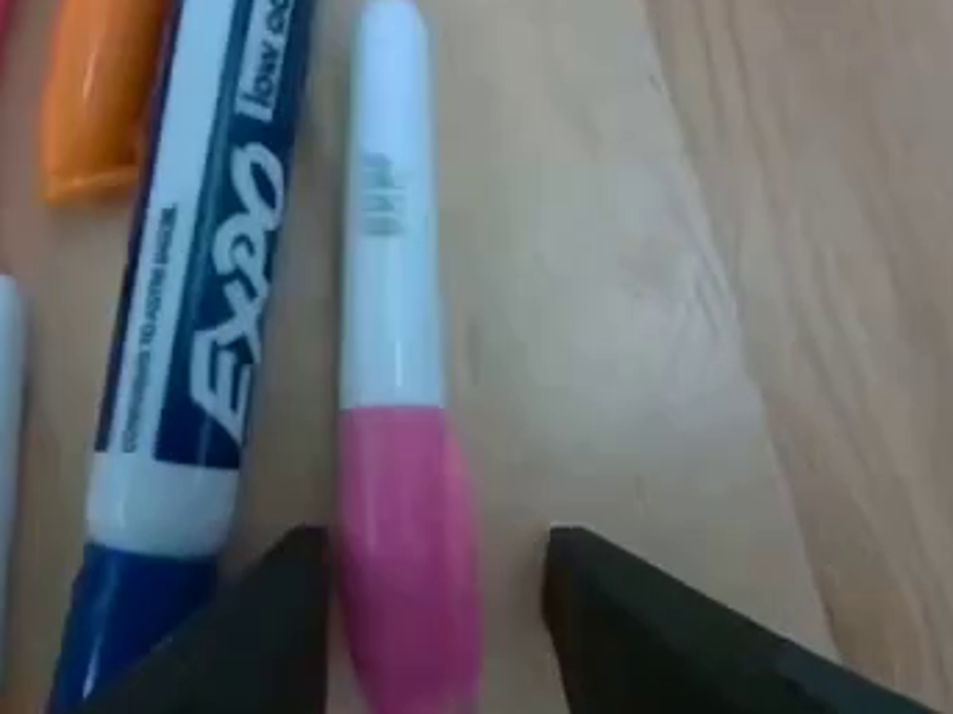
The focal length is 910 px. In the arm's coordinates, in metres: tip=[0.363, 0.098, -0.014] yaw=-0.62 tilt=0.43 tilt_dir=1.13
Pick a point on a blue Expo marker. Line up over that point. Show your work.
Blue Expo marker: at (190, 259)
Where the gripper would land: (441, 555)
Gap right in the picture ~ -0.027 m
Gap up in the picture ~ 0.032 m
Picture right, in the arm's axes = (cos(yaw), sin(yaw)) = (cos(-0.62), sin(-0.62)) = (0.814, -0.581)
Picture up, in the arm's axes = (-sin(yaw), cos(yaw)) = (0.581, 0.814)
Move = gap right * picture right + gap up * picture up = -0.027 * (0.814, -0.581) + 0.032 * (0.581, 0.814) = (-0.003, 0.042) m
Goal = tip + move = (0.363, 0.098) + (-0.003, 0.042) = (0.360, 0.140) m
Distance to move = sqrt((-0.003)**2 + 0.042**2) = 0.042 m
Lined up to begin with (within 0.02 m)? 0.042 >= 0.02, so no
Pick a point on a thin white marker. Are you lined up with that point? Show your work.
Thin white marker: at (393, 373)
Where the gripper would land: (441, 555)
Gap right in the picture ~ -0.005 m
Gap up in the picture ~ 0.021 m
Picture right, in the arm's axes = (cos(yaw), sin(yaw)) = (cos(-0.62), sin(-0.62)) = (0.814, -0.581)
Picture up, in the arm's axes = (-sin(yaw), cos(yaw)) = (0.581, 0.814)
Move = gap right * picture right + gap up * picture up = -0.005 * (0.814, -0.581) + 0.021 * (0.581, 0.814) = (0.008, 0.020) m
Goal = tip + move = (0.363, 0.098) + (0.008, 0.020) = (0.371, 0.118) m
Distance to move = sqrt(0.008**2 + 0.020**2) = 0.022 m
Lined up (within 0.02 m)? 0.022 >= 0.02, so no
